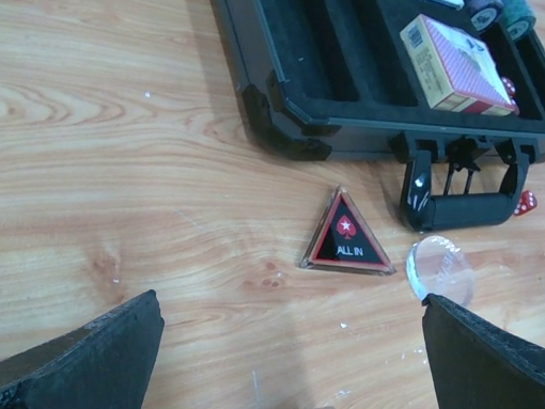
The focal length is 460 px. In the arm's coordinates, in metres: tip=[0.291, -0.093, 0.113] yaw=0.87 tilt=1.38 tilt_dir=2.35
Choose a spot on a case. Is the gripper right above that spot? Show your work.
Case: at (320, 124)
Going straight down, the gripper lands at: (200, 367)
Gap right in the image ~ 0.041 m
Gap up in the image ~ 0.131 m
Image right, in the arm's axes = (cos(yaw), sin(yaw)) = (cos(0.87), sin(0.87)) = (0.645, 0.764)
Image up, in the arm's axes = (-sin(yaw), cos(yaw)) = (-0.764, 0.645)
Move = gap right * image right + gap up * image up = 0.041 * (0.645, 0.764) + 0.131 * (-0.764, 0.645) = (-0.074, 0.116) m
New position = tip + move = (0.291, -0.093) + (-0.074, 0.116) = (0.217, 0.023) m
Length of the move = sqrt((-0.074)**2 + 0.116**2) = 0.138 m
Lined up (within 0.02 m)? 0.138 >= 0.02, so no
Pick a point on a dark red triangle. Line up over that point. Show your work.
Dark red triangle: at (345, 249)
Going straight down, the gripper lands at: (200, 367)
Gap right in the image ~ 0.084 m
Gap up in the image ~ 0.083 m
Image right, in the arm's axes = (cos(yaw), sin(yaw)) = (cos(0.87), sin(0.87)) = (0.645, 0.764)
Image up, in the arm's axes = (-sin(yaw), cos(yaw)) = (-0.764, 0.645)
Move = gap right * image right + gap up * image up = 0.084 * (0.645, 0.764) + 0.083 * (-0.764, 0.645) = (-0.009, 0.118) m
New position = tip + move = (0.291, -0.093) + (-0.009, 0.118) = (0.282, 0.025) m
Length of the move = sqrt((-0.009)**2 + 0.118**2) = 0.118 m
Lined up before the move (within 0.02 m)? 0.118 >= 0.02, so no
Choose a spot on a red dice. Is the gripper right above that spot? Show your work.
Red dice: at (528, 204)
Going straight down, the gripper lands at: (200, 367)
Gap right in the image ~ 0.275 m
Gap up in the image ~ 0.168 m
Image right, in the arm's axes = (cos(yaw), sin(yaw)) = (cos(0.87), sin(0.87)) = (0.645, 0.764)
Image up, in the arm's axes = (-sin(yaw), cos(yaw)) = (-0.764, 0.645)
Move = gap right * image right + gap up * image up = 0.275 * (0.645, 0.764) + 0.168 * (-0.764, 0.645) = (0.049, 0.318) m
New position = tip + move = (0.291, -0.093) + (0.049, 0.318) = (0.340, 0.225) m
Length of the move = sqrt(0.049**2 + 0.318**2) = 0.322 m
Lined up (within 0.02 m)? 0.322 >= 0.02, so no
